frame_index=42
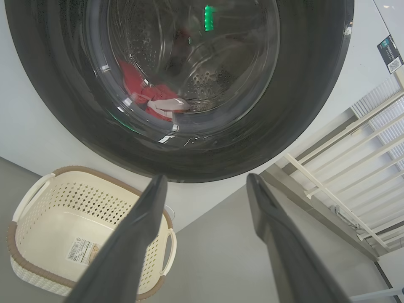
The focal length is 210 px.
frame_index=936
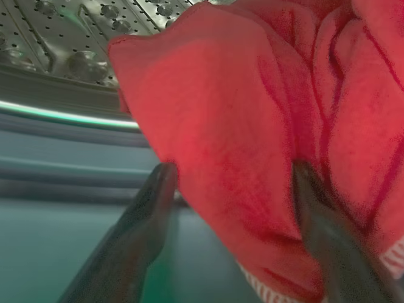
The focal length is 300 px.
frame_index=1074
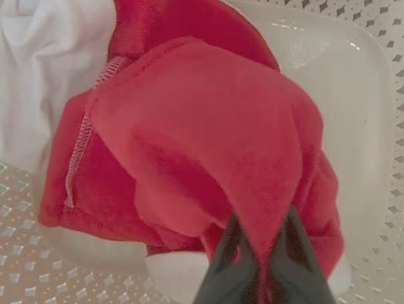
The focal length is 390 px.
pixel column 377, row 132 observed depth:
210 millimetres.
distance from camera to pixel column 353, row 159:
222 millimetres.
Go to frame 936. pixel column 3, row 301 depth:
99 millimetres.
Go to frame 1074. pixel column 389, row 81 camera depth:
202 millimetres.
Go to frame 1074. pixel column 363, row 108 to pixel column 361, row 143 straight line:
20 millimetres.
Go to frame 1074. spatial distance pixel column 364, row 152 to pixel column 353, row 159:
9 millimetres.
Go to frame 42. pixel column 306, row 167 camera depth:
1787 millimetres.
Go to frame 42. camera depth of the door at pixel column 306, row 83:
331 millimetres.
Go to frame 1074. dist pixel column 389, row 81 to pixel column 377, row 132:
29 millimetres.
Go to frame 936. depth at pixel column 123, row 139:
131 millimetres.
